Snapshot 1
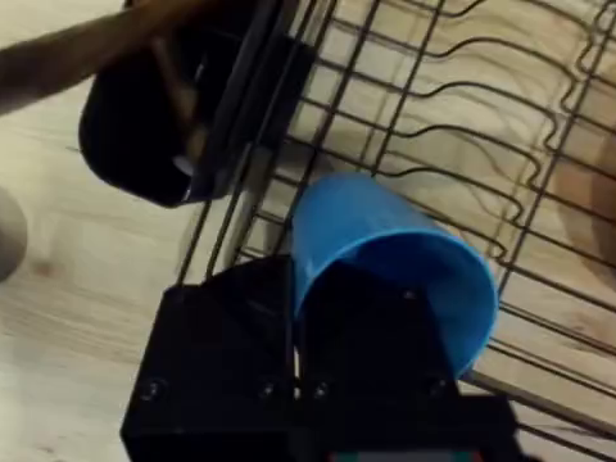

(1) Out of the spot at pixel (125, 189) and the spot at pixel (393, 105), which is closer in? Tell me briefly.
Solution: The spot at pixel (125, 189) sits closer.
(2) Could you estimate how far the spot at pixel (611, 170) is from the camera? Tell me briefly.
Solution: I'd estimate 33.5 cm.
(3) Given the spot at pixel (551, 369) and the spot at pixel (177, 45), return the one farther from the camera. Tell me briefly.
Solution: I'd go with the spot at pixel (551, 369).
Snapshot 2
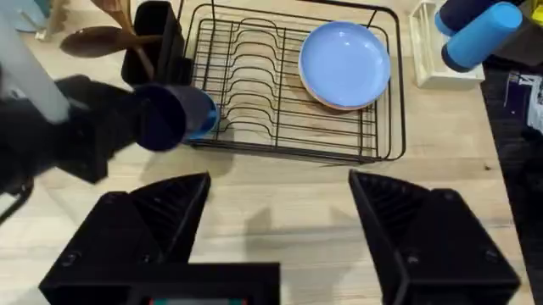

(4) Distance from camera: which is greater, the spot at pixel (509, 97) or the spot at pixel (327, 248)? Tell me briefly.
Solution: The spot at pixel (509, 97) is the farther one.
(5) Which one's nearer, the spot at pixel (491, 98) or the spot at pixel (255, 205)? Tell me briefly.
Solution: That would be the spot at pixel (255, 205).
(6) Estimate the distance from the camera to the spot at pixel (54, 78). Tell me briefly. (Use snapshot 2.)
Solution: The camera is 58.3 cm from the spot at pixel (54, 78).
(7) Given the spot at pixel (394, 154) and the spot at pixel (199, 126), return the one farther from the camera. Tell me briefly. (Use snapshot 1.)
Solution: the spot at pixel (394, 154)
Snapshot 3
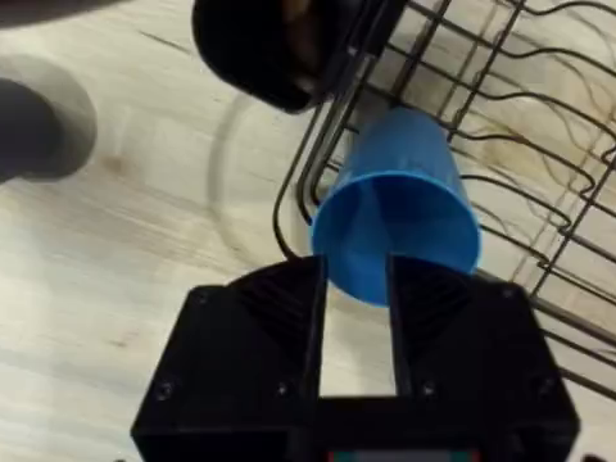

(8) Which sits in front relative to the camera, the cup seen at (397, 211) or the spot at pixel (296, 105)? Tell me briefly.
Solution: The spot at pixel (296, 105) is the nearer one.
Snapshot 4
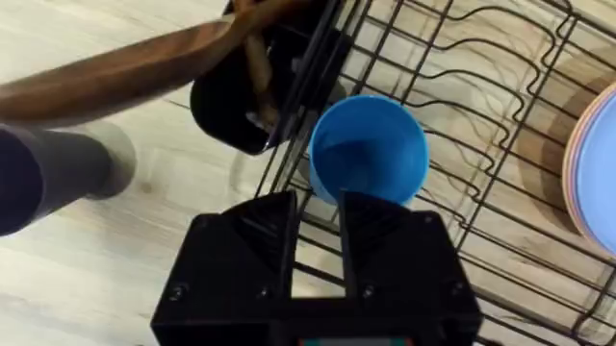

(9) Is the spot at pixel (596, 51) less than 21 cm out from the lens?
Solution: nope
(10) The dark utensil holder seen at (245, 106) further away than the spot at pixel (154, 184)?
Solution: nope
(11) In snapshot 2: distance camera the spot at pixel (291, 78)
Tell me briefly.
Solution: I'd say 62.7 cm.
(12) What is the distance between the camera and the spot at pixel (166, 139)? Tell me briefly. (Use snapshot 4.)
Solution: Depth: 33.1 cm.
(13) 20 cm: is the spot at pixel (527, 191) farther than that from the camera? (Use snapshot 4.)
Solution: yep
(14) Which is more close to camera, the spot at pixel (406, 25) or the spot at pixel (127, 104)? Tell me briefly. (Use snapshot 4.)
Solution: Pretty sure it's the spot at pixel (127, 104).
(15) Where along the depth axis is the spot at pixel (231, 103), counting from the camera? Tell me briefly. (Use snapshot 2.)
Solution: Around 60.0 cm.
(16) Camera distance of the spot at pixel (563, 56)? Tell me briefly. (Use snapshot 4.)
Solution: Around 33.4 cm.
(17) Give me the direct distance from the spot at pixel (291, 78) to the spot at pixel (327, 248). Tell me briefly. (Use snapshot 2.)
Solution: Estimated: 33.4 cm.
